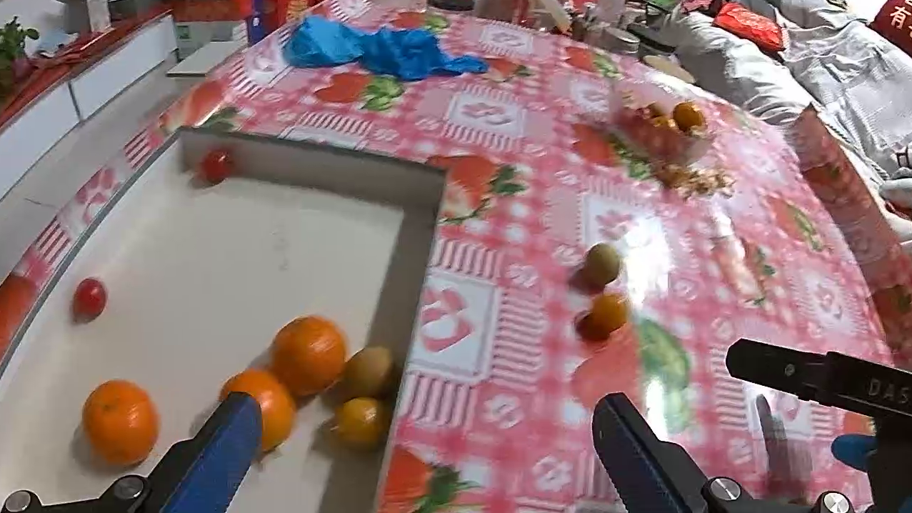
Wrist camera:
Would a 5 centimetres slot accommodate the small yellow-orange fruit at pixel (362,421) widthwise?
Yes
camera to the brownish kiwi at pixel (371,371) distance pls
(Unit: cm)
19.7 centimetres
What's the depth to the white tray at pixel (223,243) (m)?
0.262 metres
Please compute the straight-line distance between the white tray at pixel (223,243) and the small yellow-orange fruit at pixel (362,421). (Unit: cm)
15.5 centimetres
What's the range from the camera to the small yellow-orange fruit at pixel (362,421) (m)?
0.183 metres
